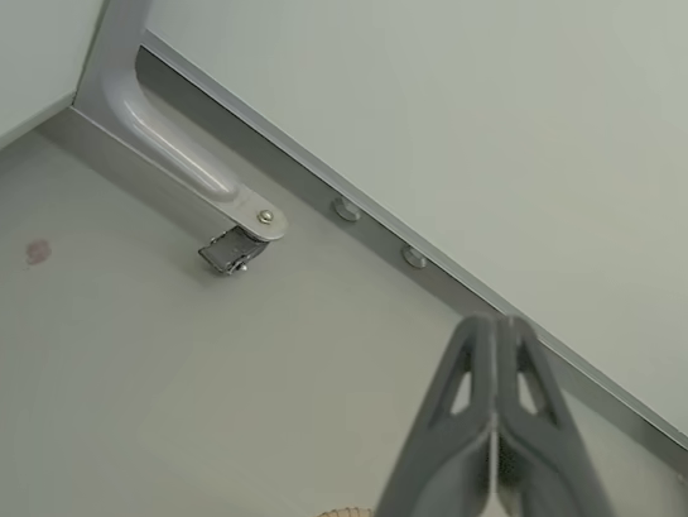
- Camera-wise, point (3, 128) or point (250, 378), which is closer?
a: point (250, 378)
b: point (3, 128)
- b: point (3, 128)
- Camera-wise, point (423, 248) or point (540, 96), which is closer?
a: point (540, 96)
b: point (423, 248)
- a: point (540, 96)
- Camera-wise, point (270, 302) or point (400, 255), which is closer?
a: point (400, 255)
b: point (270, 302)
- b: point (270, 302)
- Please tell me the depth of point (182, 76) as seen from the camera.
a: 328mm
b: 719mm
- b: 719mm
